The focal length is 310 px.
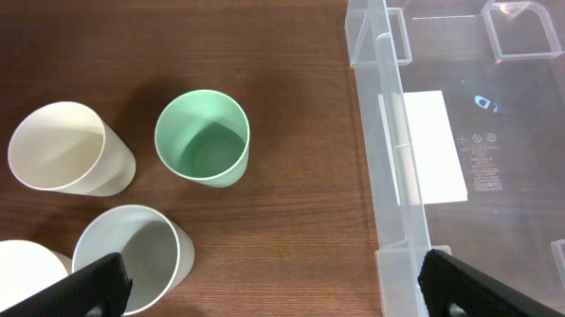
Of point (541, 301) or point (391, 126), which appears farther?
point (541, 301)

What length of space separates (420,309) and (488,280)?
4.72 inches

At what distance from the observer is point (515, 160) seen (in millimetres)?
328

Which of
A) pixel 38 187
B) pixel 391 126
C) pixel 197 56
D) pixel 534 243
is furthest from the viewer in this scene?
pixel 197 56

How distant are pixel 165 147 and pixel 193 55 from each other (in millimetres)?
160

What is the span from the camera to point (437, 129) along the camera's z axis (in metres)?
0.338

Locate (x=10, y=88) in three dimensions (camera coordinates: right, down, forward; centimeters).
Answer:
(-32.5, -8.4, 36.0)

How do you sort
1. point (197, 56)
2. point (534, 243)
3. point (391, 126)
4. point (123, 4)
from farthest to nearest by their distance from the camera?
point (123, 4) → point (197, 56) → point (534, 243) → point (391, 126)

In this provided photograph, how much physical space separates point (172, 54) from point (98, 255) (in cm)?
24.4

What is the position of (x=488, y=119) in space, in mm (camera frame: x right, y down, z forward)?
(228, -43, 342)

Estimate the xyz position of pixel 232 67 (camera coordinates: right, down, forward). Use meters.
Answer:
(-0.060, -0.108, 0.367)

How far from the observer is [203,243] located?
30.6 centimetres

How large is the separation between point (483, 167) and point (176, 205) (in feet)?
1.065

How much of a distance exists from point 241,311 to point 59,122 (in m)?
0.240

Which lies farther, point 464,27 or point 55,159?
point 464,27

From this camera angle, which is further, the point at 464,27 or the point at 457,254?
the point at 464,27

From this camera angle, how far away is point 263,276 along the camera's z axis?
296mm

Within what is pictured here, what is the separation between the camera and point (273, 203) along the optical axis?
31.8cm

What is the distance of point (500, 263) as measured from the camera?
11.74 inches

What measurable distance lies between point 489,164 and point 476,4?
198 mm

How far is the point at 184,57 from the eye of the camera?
1.219 ft

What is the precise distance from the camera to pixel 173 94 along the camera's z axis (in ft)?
1.169

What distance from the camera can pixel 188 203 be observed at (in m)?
0.318
